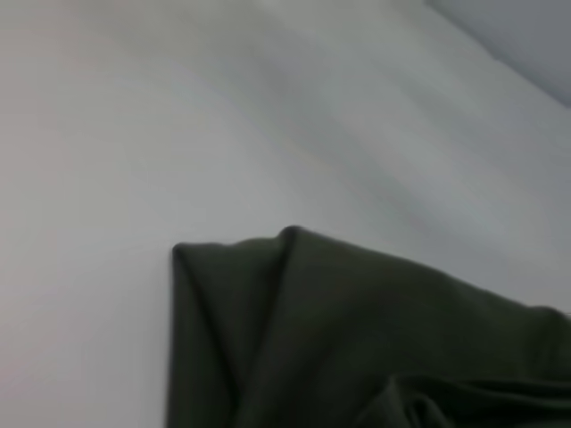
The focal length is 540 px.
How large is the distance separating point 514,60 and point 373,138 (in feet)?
1.70

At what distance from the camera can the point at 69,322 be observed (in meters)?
0.19

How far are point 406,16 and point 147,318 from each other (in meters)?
0.57

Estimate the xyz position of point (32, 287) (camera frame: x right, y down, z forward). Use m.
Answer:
(-0.089, 0.025, 0.189)

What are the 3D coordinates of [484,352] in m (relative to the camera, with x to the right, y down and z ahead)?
(0.114, 0.081, 0.322)

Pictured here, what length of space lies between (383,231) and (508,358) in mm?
107

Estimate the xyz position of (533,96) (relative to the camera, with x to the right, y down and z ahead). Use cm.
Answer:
(34.7, -17.0, 78.2)

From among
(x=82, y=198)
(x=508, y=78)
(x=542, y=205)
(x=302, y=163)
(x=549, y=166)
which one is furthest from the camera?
(x=508, y=78)

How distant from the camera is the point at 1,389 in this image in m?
0.16

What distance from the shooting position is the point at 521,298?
0.38 metres

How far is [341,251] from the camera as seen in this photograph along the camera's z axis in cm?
29.9

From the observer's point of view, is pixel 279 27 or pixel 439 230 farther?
pixel 279 27

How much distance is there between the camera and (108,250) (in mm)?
216

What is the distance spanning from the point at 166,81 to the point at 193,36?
62 millimetres

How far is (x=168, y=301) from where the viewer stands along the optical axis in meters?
0.22

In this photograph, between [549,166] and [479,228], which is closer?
[479,228]

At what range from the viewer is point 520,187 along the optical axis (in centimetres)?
52.2

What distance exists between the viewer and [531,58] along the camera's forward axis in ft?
2.67

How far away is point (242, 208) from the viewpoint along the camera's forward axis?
27.7 centimetres

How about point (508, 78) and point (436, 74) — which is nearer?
point (436, 74)

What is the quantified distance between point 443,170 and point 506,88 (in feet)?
1.14

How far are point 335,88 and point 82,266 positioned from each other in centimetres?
27.6

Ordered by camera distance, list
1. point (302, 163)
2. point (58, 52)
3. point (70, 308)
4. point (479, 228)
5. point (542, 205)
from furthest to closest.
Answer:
point (542, 205), point (479, 228), point (302, 163), point (58, 52), point (70, 308)
